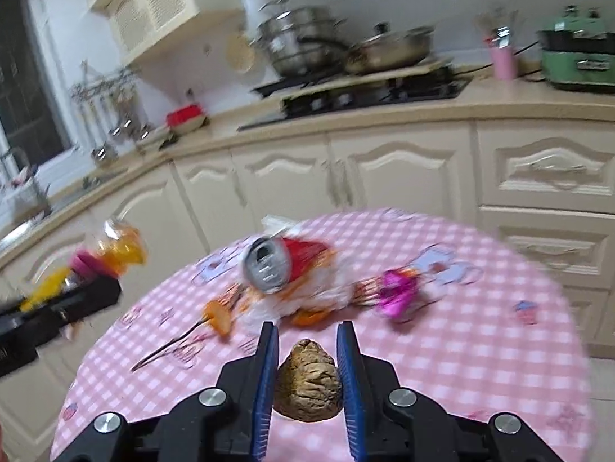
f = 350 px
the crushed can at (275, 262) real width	4.8 cm
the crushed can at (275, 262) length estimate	7.0 cm
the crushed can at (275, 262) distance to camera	32.8 cm
